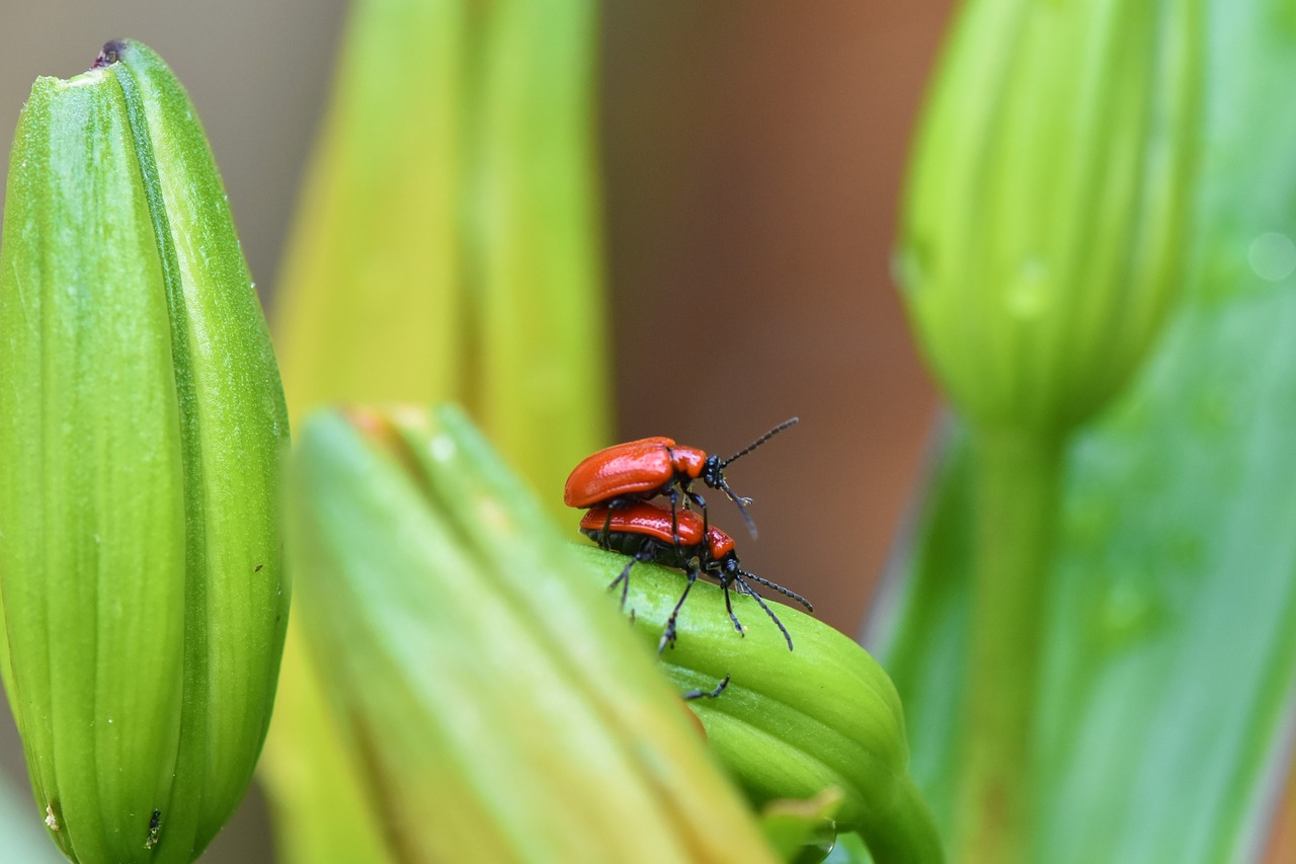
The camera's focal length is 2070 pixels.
(1) Where along the depth axis is the red beetle located at (x=653, y=475), counting from the camera?
a) 0.9 centimetres b) 2.0 centimetres c) 4.4 centimetres d) 9.6 centimetres
Solution: d
(2) Jaw opening for the mating beetle pair located at (x=666, y=527) in centimetres?
Solution: 1.1 centimetres
(3) What depth does the camera see the mating beetle pair located at (x=666, y=527) at?
a) 19.0 centimetres b) 9.1 centimetres
Solution: b
(4) What is the length of the red beetle located at (x=653, y=475) at its widest or tallest, whichever is longer?
a) 1.1 centimetres b) 2.1 centimetres
Solution: a
(5) will need to grip the red beetle located at (x=653, y=475), how wide is it
Answer in centimetres.
Solution: 0.4 centimetres
